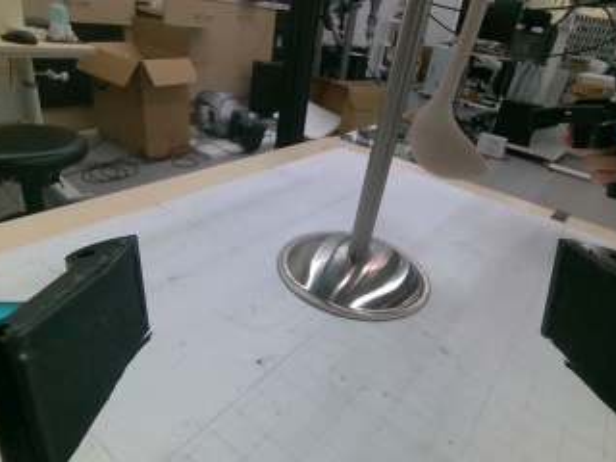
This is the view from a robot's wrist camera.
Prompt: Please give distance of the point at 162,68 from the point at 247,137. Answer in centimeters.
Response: 62.1

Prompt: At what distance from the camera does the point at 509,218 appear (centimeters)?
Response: 59.3

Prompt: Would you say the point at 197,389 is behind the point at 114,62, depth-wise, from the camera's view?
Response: nope

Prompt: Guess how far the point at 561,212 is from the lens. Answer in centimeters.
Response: 66.7

